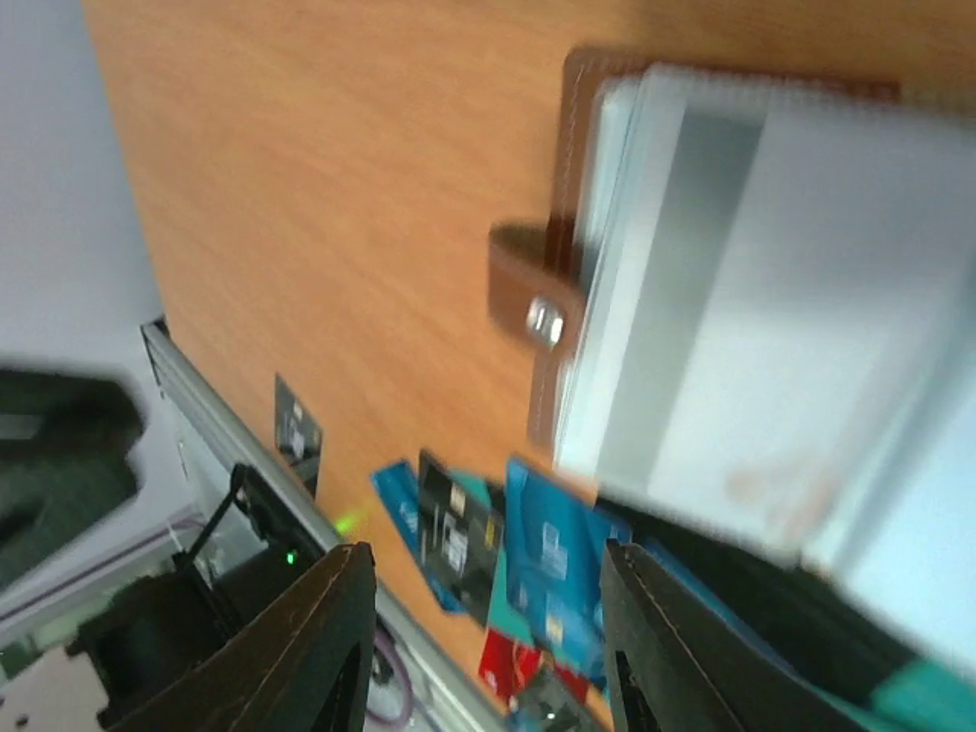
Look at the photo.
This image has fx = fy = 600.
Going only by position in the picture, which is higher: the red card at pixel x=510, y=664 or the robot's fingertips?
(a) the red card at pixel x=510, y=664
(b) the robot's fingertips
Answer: (b) the robot's fingertips
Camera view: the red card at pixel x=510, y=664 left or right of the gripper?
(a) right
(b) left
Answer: (a) right
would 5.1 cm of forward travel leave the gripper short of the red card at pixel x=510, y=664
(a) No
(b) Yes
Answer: (b) Yes
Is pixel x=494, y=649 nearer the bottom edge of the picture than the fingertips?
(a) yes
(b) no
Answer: (a) yes
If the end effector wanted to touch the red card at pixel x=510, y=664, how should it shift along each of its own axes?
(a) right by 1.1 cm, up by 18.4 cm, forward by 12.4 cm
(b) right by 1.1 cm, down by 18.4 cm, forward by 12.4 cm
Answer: (b) right by 1.1 cm, down by 18.4 cm, forward by 12.4 cm
